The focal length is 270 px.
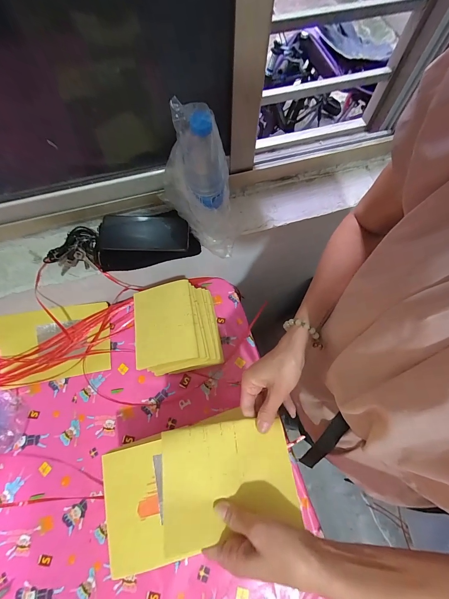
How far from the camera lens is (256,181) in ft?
1.883

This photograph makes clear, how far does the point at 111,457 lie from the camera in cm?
41.5

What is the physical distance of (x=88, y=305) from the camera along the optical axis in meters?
0.629

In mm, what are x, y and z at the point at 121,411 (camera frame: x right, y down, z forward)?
(-214, 234, 560)

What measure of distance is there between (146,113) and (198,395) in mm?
1126

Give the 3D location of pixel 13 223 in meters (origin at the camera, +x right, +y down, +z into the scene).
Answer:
(-0.389, -0.139, 0.494)

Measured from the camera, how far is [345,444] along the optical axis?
1.300 ft

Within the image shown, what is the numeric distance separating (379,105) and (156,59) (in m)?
0.668

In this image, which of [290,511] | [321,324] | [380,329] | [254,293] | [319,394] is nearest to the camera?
[380,329]

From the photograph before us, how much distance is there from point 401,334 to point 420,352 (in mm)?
17

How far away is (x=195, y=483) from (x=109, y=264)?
396 millimetres

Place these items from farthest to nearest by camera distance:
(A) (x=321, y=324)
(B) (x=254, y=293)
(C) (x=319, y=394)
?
(B) (x=254, y=293) → (C) (x=319, y=394) → (A) (x=321, y=324)

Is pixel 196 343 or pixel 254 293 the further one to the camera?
pixel 254 293

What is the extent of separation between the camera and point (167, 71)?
0.897 meters

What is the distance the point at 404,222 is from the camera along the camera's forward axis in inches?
8.82

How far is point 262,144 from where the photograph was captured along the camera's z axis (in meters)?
0.670

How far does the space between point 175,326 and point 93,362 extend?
0.230 meters

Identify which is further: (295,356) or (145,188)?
(145,188)

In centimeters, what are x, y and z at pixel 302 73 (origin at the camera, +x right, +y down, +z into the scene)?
(40.1, -116.4, 138.3)

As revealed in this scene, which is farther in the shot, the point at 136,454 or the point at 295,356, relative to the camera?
the point at 136,454

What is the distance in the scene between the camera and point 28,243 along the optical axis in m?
0.540

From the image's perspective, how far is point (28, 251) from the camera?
54.2 cm

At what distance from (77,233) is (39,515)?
1.731ft
